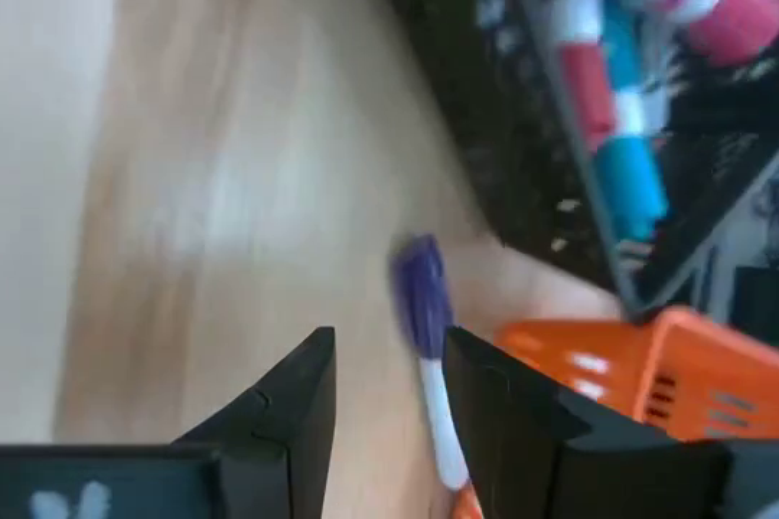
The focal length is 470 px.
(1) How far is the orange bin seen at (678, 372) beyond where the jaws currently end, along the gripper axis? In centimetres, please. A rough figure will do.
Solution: Roughly 7 cm.
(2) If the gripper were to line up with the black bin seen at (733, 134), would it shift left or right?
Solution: Right!
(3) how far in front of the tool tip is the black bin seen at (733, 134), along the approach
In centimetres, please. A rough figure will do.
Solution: The black bin seen at (733, 134) is 6 cm ahead.
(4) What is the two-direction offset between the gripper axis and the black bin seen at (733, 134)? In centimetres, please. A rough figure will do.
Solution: The alignment correction needed for the black bin seen at (733, 134) in the tool frame is 12 cm to the right and 4 cm up.
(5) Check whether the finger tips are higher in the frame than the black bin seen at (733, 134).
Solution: No.
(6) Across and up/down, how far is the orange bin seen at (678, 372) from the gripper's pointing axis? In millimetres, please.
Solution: Aligning the claw with the orange bin seen at (678, 372) in the gripper frame takes 130 mm to the right and 57 mm down.
